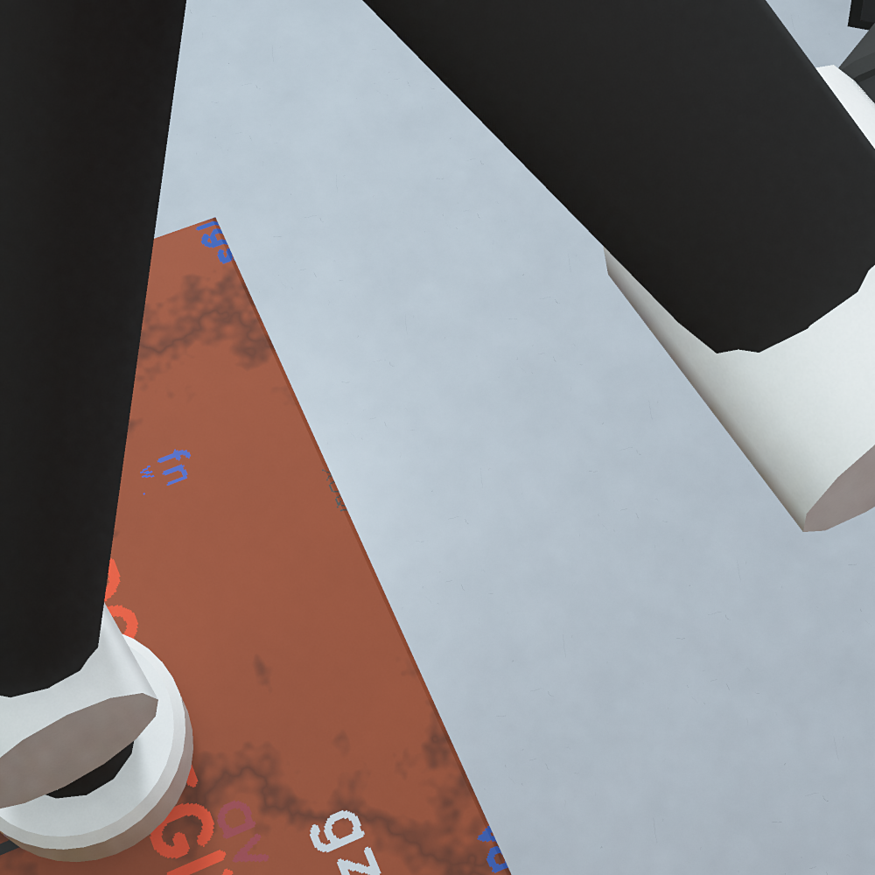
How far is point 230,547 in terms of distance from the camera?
0.68 metres

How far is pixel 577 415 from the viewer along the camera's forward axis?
167.5cm

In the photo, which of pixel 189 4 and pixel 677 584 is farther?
pixel 189 4

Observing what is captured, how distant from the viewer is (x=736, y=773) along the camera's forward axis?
151.9 cm

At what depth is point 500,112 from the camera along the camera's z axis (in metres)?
0.27

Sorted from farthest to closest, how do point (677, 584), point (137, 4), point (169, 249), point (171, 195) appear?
point (171, 195) → point (677, 584) → point (169, 249) → point (137, 4)

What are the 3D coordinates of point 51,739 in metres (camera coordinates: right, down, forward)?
(-0.121, 0.095, 0.497)

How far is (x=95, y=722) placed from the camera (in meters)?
0.51

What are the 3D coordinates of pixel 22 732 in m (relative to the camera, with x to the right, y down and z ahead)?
(-0.127, 0.090, 0.484)

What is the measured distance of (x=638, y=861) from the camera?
1482 millimetres

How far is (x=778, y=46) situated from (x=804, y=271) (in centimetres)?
4.3

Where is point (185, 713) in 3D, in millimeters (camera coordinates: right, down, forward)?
(-99, 109, 624)

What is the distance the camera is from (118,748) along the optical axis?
1.778ft

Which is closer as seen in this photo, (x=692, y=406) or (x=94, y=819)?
(x=94, y=819)

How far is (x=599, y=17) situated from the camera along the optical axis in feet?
0.82

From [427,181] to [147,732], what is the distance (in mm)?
1251

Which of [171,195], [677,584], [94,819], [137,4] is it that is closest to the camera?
[137,4]

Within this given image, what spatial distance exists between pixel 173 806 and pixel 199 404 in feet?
0.59

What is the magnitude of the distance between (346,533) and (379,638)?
0.05m

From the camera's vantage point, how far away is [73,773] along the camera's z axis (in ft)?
1.76

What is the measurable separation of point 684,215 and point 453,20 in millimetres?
59

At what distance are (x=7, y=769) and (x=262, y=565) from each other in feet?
0.65

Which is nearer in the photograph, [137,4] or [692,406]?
[137,4]
